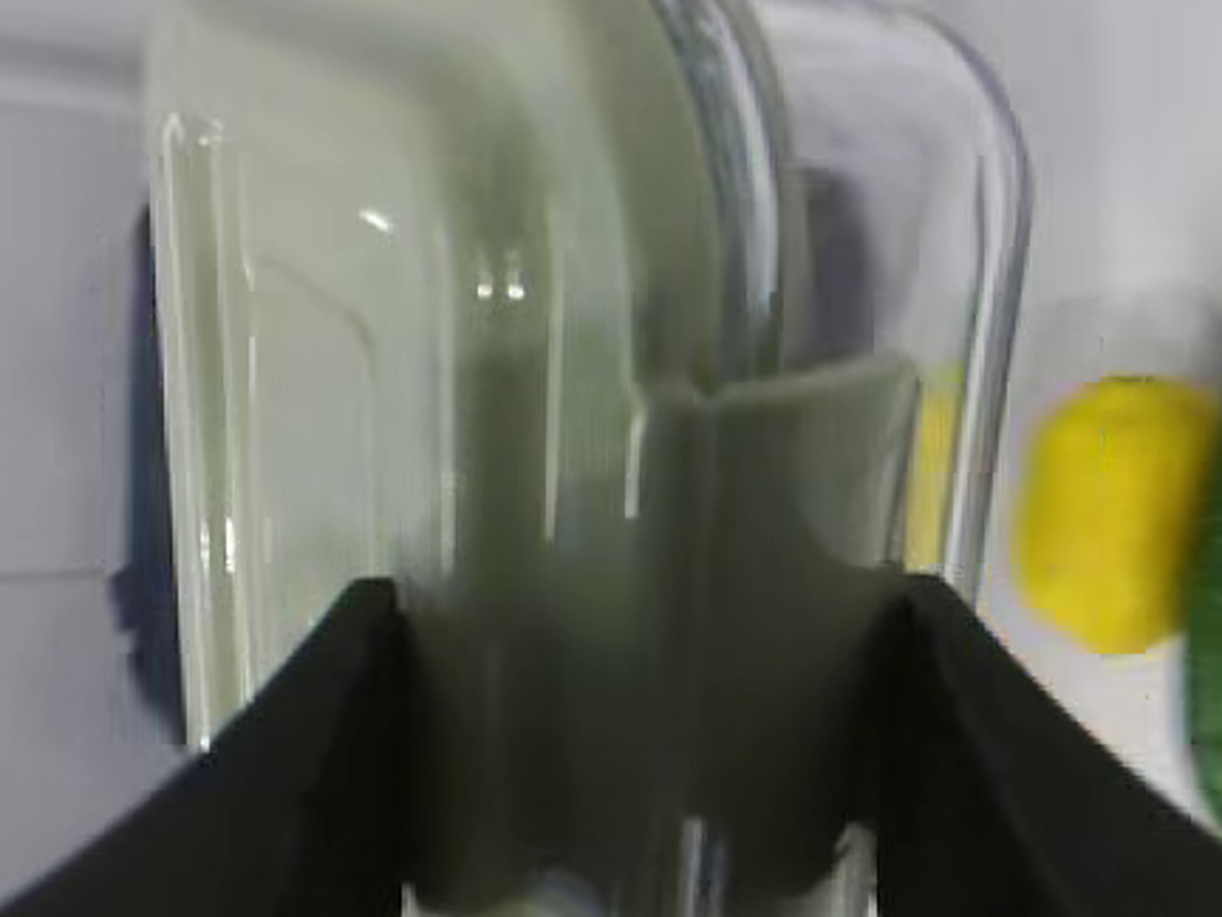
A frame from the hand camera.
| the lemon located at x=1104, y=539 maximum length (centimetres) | 6.3 |
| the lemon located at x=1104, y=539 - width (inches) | 1.5 |
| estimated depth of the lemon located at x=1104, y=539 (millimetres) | 317 |
